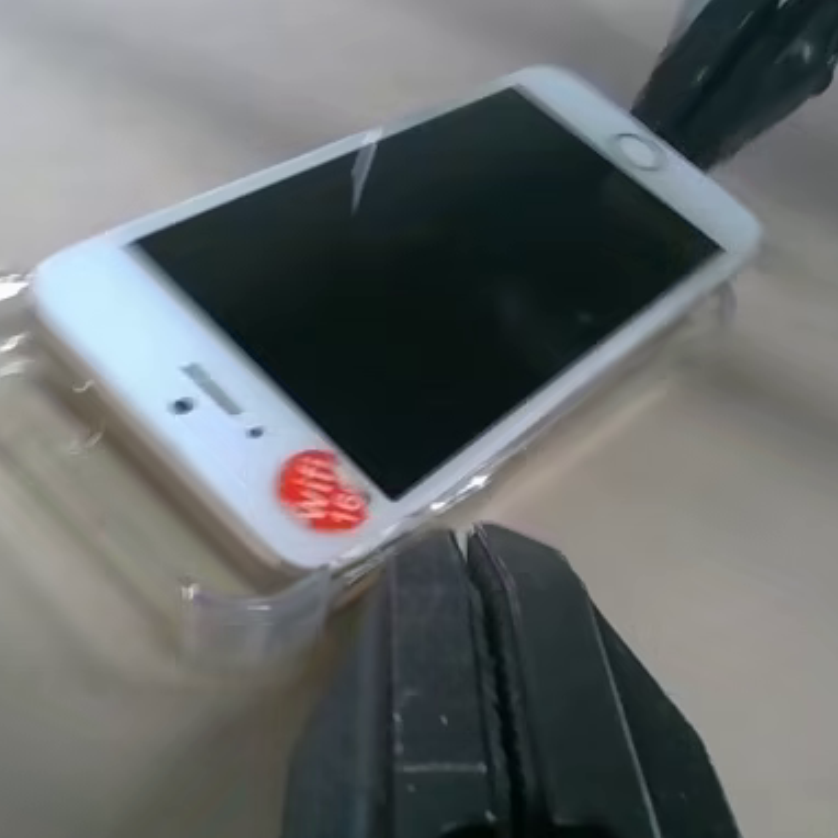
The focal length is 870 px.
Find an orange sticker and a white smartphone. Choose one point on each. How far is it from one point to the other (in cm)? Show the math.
Orange sticker: at (314, 492), depth ≈ 10.9 cm
White smartphone: at (281, 338), depth ≈ 12.1 cm
Difference in the image plane ≈ 2.3 cm
Depth difference = 12.1 − 10.9 = 1.2 cm
Total distance = √(difference in the image plane² + depth difference²) = √(2.3² + 1.2²) = 2.6 cm
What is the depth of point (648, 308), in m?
0.146
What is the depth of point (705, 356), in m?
0.156
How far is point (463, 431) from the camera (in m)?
0.121
